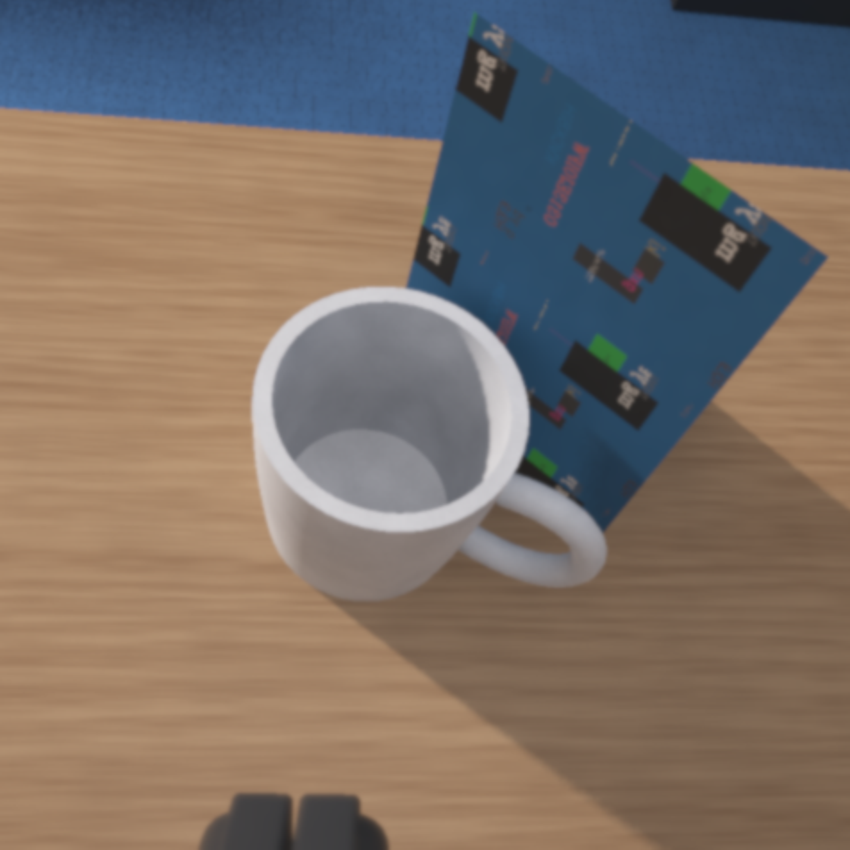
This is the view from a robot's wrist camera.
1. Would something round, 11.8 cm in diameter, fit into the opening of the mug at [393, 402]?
No.
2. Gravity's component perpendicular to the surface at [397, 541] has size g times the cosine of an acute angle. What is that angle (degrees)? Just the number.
88
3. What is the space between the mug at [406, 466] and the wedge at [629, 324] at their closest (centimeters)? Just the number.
0.7
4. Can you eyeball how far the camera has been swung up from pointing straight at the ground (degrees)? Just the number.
29
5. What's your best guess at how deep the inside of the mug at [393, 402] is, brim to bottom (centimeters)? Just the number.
7.0
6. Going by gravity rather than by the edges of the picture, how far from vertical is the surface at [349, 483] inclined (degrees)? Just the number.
90
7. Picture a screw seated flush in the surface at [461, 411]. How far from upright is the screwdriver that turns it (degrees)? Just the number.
86
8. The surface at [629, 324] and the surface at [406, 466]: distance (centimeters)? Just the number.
11.0
